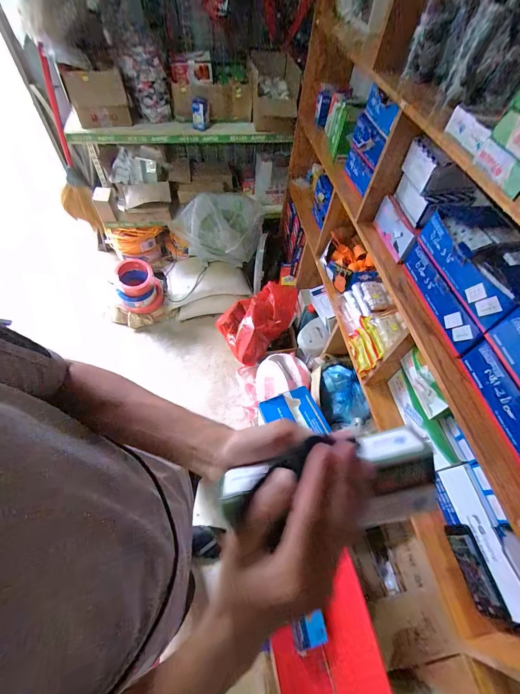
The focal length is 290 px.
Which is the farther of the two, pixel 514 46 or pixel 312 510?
pixel 514 46

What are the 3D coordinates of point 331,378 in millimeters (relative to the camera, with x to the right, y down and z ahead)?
(293, 130, 1192)

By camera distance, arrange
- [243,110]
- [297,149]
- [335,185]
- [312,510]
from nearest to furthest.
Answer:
[312,510] → [335,185] → [297,149] → [243,110]

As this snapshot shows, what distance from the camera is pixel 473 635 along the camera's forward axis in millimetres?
614

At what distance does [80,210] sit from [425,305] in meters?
2.357

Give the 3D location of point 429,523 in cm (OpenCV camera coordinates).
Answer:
(42.6, 44.4, 72.6)

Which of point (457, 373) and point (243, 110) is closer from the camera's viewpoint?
point (457, 373)

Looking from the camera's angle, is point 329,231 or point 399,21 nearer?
point 399,21

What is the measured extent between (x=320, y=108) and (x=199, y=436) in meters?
1.563

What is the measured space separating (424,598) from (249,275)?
1664mm

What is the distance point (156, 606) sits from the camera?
35.0 centimetres

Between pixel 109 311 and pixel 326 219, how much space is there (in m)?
1.480

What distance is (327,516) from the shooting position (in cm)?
20.3

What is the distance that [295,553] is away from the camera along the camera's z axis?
0.644 ft

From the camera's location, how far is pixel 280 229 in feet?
5.606

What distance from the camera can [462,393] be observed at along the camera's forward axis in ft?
2.024

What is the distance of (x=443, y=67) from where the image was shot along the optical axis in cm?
68.4

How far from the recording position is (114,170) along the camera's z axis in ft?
5.464

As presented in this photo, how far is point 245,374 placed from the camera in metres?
1.538

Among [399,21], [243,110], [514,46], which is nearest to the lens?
[514,46]

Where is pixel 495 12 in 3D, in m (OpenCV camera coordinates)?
(0.454, -0.643, 0.556)

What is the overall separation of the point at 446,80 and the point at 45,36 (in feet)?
6.628

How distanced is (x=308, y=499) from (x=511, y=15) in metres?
0.902
